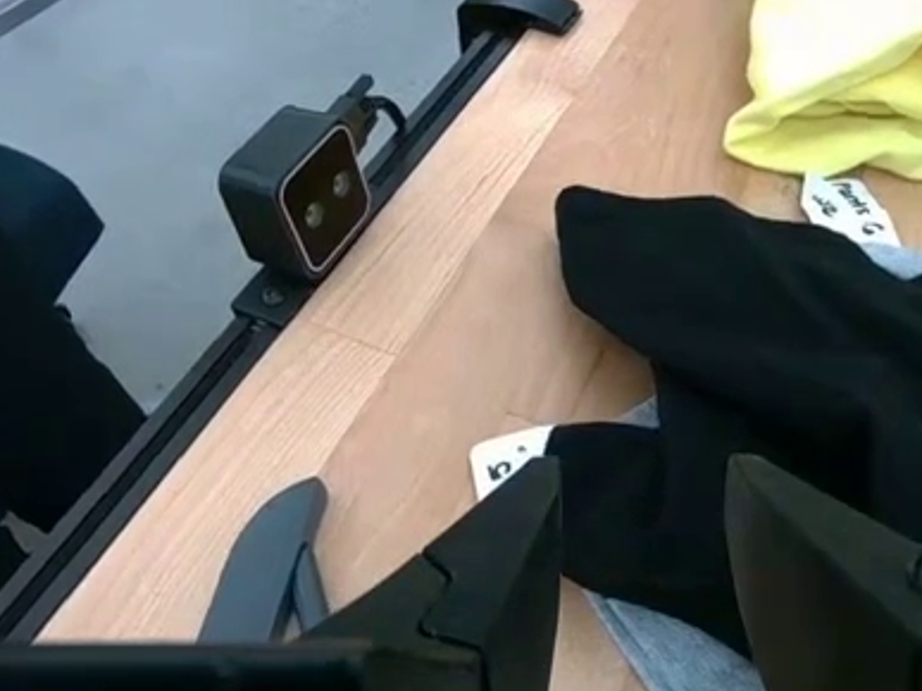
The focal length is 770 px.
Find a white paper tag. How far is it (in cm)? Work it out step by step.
Pixel: (839, 206)
Edge pixels: (802, 204), (887, 214)
Apparent size = sqrt((887 - 802)**2 + (214 - 204)**2) = 86 px
Physical size ~ 3.7 cm
Depth = focal length * physical size / apparent size = 770 * 3.7 / 86 = 33.1 cm
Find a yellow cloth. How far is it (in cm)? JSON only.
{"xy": [899, 89], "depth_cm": 32.8}
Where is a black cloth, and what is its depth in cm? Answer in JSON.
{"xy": [730, 282], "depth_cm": 26.6}
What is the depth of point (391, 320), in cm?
29.4
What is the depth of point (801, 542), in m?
0.078
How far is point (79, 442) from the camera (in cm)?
62.6
